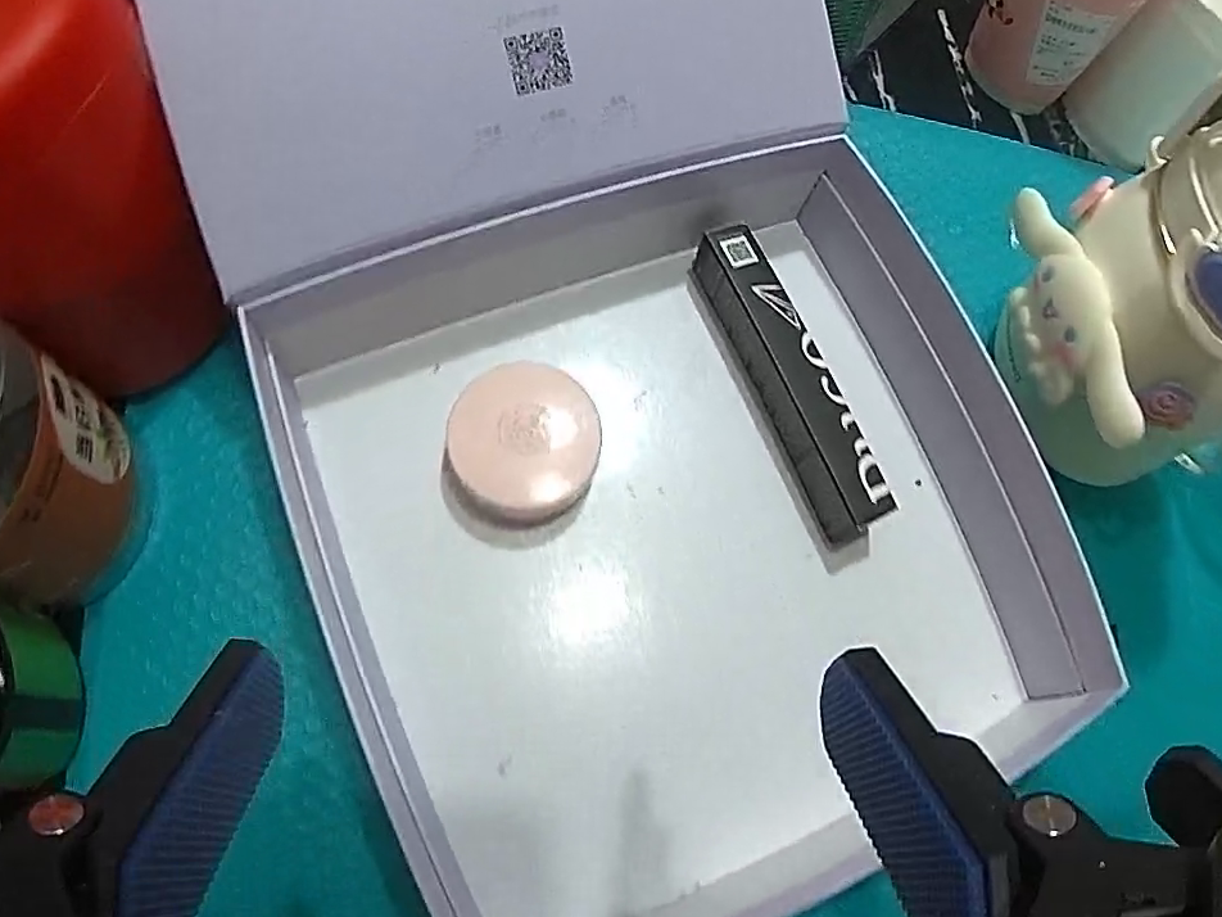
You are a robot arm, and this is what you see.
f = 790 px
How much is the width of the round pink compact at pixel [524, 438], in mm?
Around 50 mm.
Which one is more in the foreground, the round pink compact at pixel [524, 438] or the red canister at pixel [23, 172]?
The red canister.
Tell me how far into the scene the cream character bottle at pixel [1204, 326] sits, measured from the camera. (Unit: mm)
Around 169 mm.
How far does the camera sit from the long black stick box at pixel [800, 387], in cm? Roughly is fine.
Around 26 cm.
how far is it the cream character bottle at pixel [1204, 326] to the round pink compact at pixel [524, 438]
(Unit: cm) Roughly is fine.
Around 22 cm.
